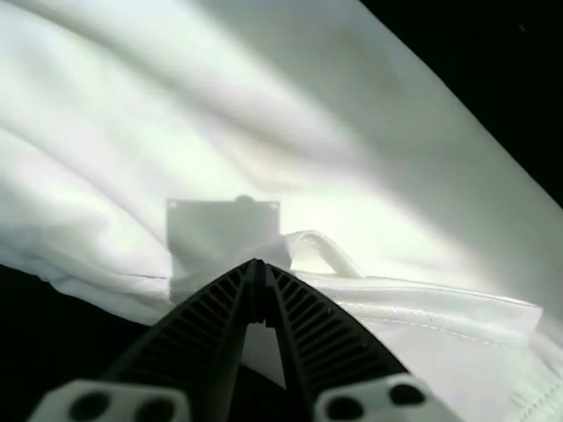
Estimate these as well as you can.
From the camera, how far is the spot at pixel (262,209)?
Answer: 0.140 m
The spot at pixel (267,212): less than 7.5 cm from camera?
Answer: no
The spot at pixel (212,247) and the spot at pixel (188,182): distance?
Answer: 0.024 m
